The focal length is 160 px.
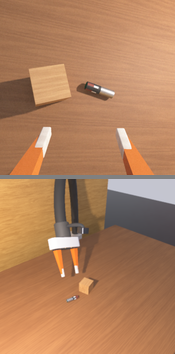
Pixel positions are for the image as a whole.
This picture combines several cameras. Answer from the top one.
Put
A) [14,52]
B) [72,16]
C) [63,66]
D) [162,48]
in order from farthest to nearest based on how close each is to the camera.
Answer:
[162,48]
[72,16]
[14,52]
[63,66]

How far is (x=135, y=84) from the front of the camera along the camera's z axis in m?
0.299

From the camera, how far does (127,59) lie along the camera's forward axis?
0.302 metres

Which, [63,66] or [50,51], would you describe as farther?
[50,51]

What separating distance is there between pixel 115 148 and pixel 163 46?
0.235 metres

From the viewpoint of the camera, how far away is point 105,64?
285mm

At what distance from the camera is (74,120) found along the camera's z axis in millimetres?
250

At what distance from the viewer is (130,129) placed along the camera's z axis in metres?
0.279

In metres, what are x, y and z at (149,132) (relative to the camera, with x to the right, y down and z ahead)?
(0.112, 0.082, 0.290)

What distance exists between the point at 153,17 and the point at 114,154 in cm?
29.4

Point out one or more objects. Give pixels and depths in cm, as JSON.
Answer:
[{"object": "block", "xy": [49, 84], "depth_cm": 20.1}, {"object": "battery", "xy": [99, 90], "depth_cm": 25.7}]

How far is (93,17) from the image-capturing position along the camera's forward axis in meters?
0.294

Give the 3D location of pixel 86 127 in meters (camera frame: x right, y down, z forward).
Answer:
(-0.001, 0.065, 0.255)

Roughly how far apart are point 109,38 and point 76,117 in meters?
0.161

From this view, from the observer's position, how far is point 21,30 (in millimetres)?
248

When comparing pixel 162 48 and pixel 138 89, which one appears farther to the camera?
pixel 162 48

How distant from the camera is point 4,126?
0.714 feet

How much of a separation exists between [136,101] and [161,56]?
116 mm
